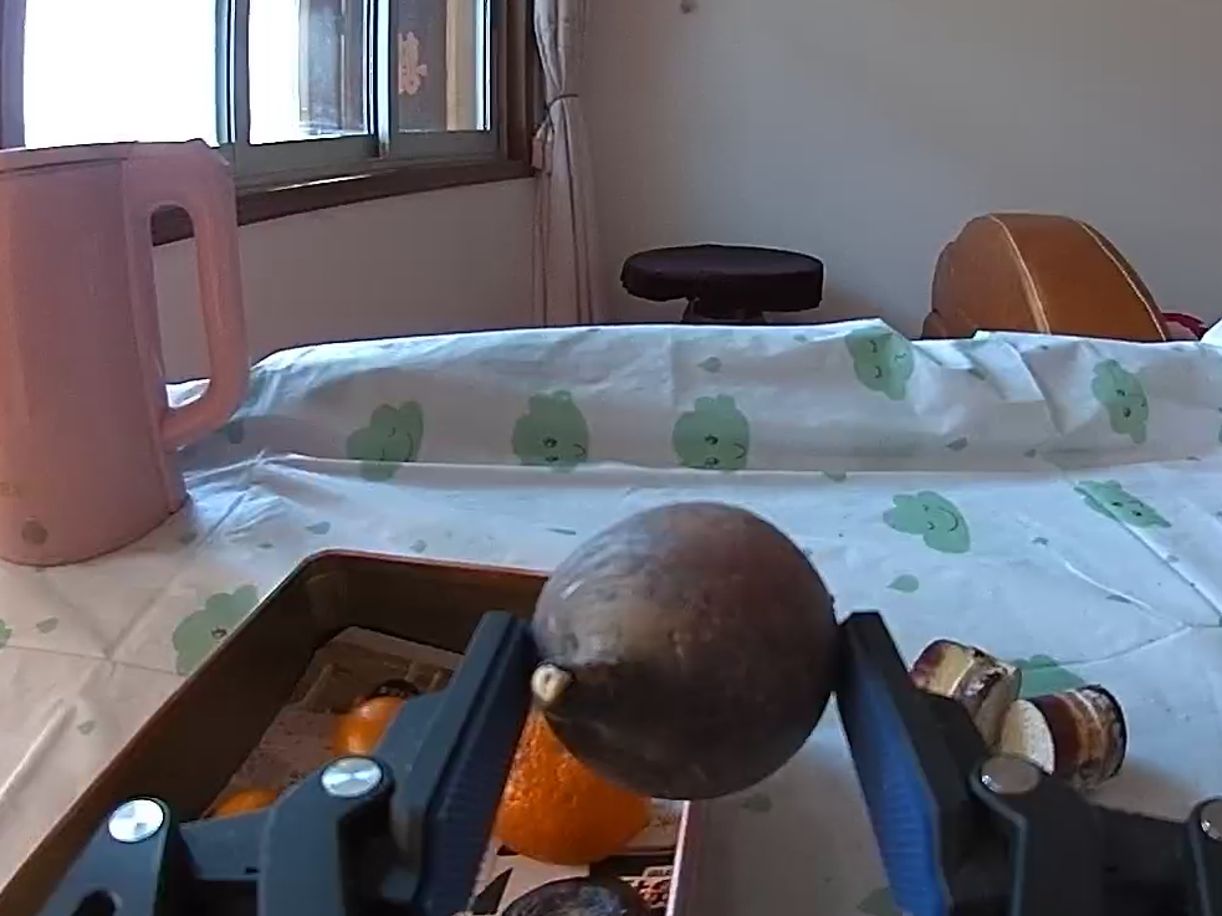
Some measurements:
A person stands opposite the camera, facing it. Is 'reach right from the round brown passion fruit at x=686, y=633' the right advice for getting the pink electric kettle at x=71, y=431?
yes
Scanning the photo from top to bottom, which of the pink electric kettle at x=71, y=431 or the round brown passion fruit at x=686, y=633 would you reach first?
the pink electric kettle
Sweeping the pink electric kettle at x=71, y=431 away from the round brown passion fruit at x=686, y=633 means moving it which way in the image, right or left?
left
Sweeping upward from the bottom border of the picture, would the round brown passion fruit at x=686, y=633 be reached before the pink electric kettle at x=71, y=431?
yes
